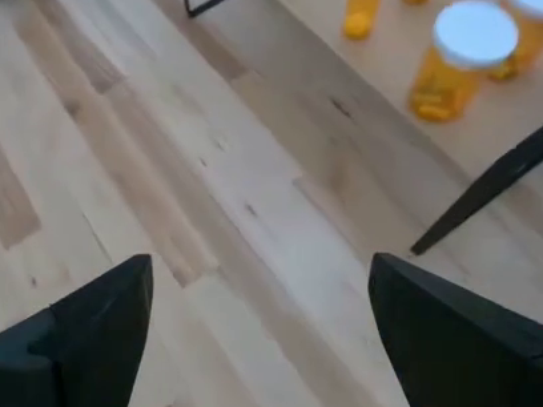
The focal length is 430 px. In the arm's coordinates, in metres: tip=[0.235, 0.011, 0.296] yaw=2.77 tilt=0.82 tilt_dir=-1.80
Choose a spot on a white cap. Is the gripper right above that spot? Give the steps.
White cap: at (474, 25)
Where the gripper would land: (284, 369)
Offset right in the picture: about 0.121 m
Offset up in the picture: about 0.165 m
Picture right, in the arm's axes = (cos(yaw), sin(yaw)) = (cos(2.77), sin(2.77)) = (-0.932, 0.363)
Picture up, in the arm's axes = (-sin(yaw), cos(yaw)) = (-0.363, -0.932)
Move = offset right * picture right + offset up * picture up = 0.121 * (-0.932, 0.363) + 0.165 * (-0.363, -0.932) = (-0.173, -0.110) m
Target = tip + move = (0.235, 0.011) + (-0.173, -0.110) = (0.062, -0.099) m
Distance to move = sqrt((-0.173)^2 + (-0.110)^2) = 0.205 m
Lined up (within 0.02 m)? 0.205 >= 0.02, so no
